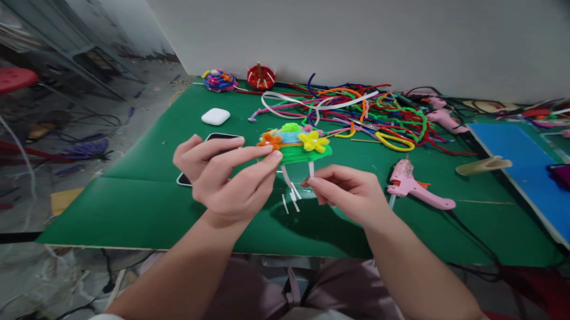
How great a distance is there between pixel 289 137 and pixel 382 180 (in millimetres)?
261

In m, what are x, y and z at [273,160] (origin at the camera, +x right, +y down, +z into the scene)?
(-0.009, 0.001, 0.123)

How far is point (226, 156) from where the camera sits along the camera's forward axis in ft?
0.358

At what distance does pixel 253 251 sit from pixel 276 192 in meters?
0.117

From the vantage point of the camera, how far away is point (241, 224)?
162 mm

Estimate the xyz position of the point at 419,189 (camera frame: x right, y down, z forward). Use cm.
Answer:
(24.8, 7.3, 25.2)

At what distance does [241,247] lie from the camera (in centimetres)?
22.4

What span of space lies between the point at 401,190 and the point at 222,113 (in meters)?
0.436

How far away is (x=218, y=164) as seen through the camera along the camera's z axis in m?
0.107

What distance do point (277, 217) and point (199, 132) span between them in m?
0.289

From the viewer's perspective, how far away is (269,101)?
0.415 m

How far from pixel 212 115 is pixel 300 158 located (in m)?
0.316

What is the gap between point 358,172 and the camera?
139 mm

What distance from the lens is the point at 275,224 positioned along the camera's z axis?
23.8 cm

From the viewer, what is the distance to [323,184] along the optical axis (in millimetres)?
136

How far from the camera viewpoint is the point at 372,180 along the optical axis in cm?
13.6

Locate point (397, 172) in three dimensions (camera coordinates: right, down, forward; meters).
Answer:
(0.224, 0.033, 0.275)
